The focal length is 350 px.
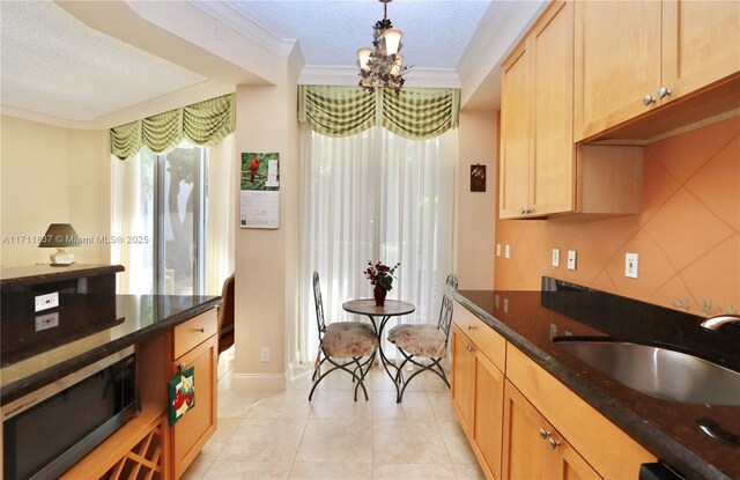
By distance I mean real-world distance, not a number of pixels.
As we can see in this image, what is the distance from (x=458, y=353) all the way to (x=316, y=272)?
56.9 inches

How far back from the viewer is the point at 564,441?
3.42ft

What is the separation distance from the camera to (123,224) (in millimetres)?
4188

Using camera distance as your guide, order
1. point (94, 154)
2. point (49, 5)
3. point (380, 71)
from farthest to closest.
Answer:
point (94, 154) → point (49, 5) → point (380, 71)

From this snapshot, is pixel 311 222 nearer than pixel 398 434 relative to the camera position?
No

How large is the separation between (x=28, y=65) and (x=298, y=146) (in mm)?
2547

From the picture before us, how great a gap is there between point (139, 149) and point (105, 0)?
9.03ft

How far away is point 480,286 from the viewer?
3332mm

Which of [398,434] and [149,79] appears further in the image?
[149,79]

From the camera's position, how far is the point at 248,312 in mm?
2924

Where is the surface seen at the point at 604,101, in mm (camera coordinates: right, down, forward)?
(945, -560, 1398)

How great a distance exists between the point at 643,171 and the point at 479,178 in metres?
1.71

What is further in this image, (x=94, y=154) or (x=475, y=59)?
(x=94, y=154)

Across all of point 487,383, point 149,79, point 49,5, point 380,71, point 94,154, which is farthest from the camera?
point 94,154

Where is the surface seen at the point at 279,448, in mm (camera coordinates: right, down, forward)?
(-562, 1288, 2145)

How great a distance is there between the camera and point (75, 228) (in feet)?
14.4

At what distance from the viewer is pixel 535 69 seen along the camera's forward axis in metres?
1.93

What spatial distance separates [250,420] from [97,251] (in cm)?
339

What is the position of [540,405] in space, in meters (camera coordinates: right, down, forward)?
(0.59, 0.57, 1.20)

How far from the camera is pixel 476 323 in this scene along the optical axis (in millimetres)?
1872

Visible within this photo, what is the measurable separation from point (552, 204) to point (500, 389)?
0.94m

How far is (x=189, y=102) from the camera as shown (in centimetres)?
368

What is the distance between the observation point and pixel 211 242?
12.0ft
